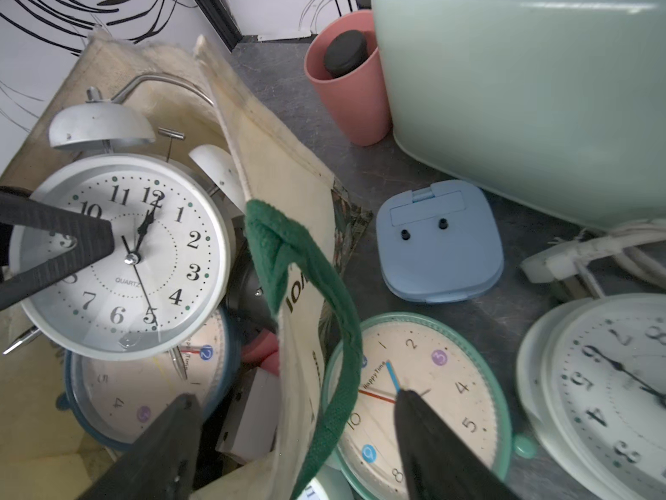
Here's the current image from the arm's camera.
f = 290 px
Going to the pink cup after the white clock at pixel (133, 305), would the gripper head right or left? right
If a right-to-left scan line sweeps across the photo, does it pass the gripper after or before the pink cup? after
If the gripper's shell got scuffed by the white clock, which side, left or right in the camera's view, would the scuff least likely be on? right
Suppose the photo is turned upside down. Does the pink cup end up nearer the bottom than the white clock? yes
